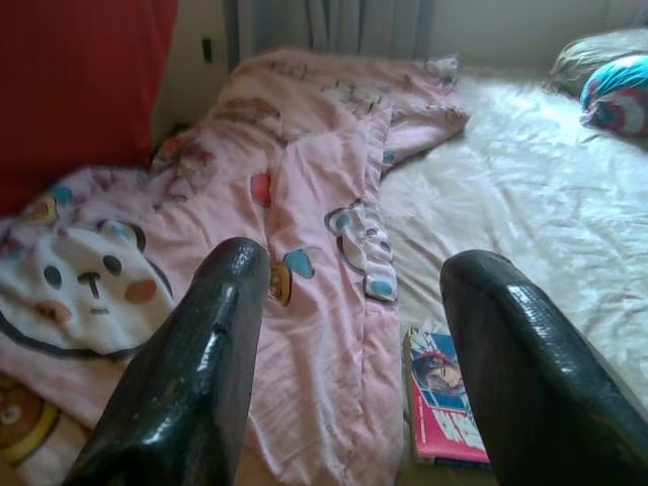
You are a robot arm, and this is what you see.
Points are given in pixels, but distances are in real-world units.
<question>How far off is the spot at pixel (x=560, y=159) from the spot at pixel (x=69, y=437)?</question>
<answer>1038 mm</answer>
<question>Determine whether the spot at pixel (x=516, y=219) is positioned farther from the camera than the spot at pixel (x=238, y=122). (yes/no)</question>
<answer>No</answer>
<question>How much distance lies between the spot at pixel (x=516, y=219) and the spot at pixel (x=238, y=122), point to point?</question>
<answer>629 mm</answer>
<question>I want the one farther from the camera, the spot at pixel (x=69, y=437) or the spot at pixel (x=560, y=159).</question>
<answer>The spot at pixel (x=560, y=159)</answer>
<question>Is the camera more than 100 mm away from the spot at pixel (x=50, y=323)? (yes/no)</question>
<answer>Yes</answer>
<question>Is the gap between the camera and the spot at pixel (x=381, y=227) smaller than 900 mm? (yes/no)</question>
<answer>Yes</answer>
